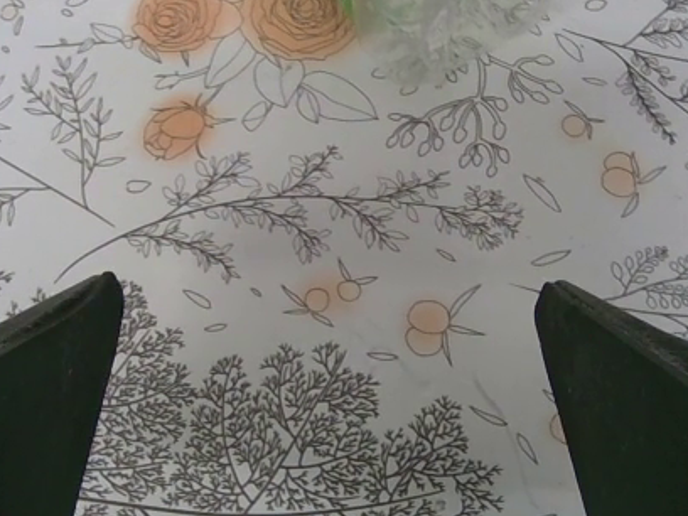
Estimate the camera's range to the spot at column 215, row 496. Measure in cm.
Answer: 17.2 centimetres.
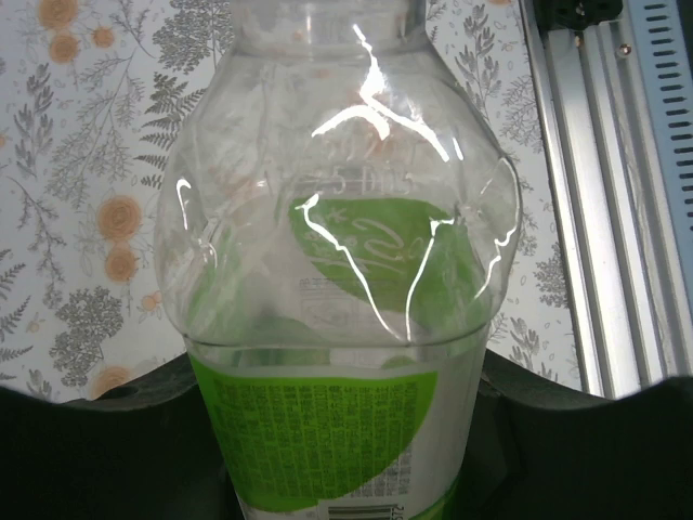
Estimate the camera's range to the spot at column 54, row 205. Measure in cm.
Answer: 37.4 centimetres.
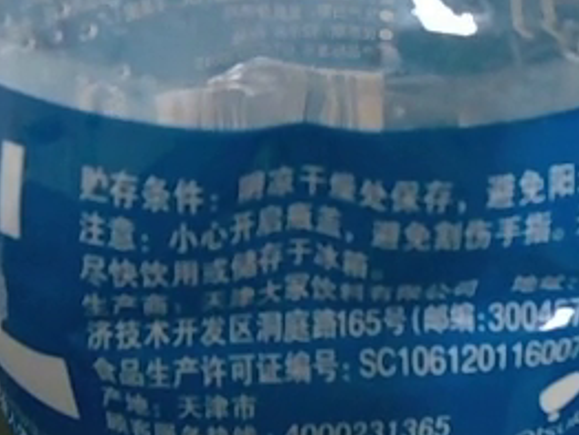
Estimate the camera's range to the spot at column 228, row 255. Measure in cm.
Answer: 5.4 centimetres.
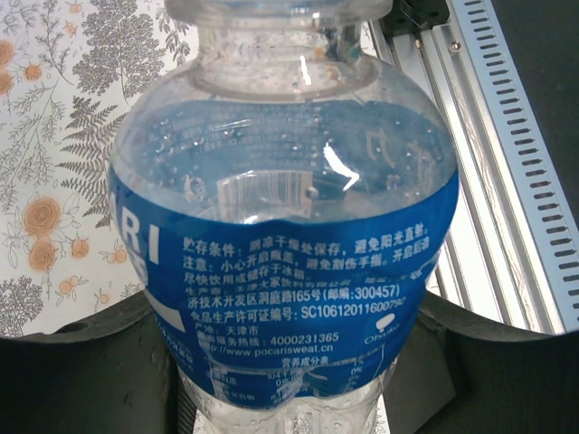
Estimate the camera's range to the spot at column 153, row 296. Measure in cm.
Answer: 6.5 centimetres.
